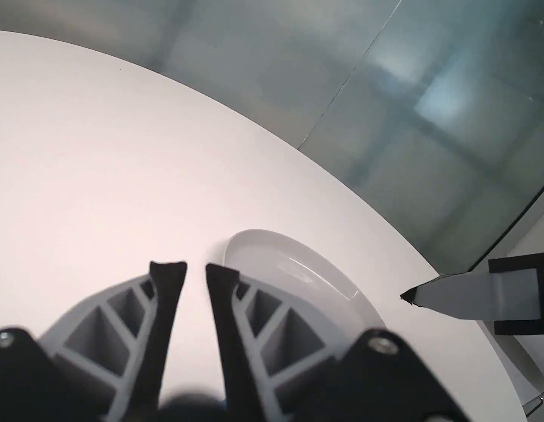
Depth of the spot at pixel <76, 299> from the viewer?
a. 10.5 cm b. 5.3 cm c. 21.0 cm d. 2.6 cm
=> c
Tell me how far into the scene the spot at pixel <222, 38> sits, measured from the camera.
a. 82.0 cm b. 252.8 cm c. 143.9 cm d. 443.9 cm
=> a
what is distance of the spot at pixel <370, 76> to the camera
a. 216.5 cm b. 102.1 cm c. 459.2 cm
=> b
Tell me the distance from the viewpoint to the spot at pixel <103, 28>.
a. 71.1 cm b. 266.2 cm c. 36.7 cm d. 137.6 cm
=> a
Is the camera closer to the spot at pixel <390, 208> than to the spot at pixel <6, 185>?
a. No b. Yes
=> a
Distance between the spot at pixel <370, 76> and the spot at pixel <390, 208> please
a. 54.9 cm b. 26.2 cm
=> a
